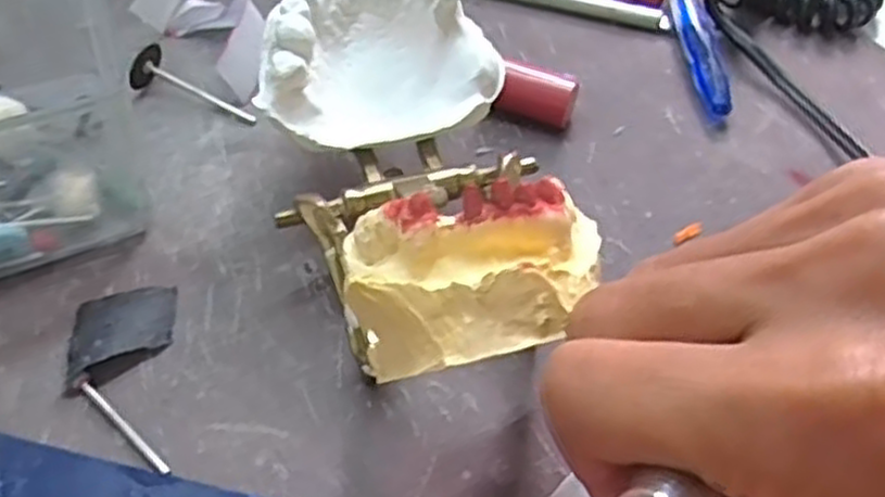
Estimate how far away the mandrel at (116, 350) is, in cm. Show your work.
Endpoints: (159, 286), (153, 470)
Real size ≈ 5.0 cm
Size in the image = sqrt((159 - 153)^2 + (470 - 286)^2) = 184 px
Focal length ≈ 840 px
Distance from the camera = focal length * real size / size in the image = 840 * 5.0 / 184 = 22.8 cm
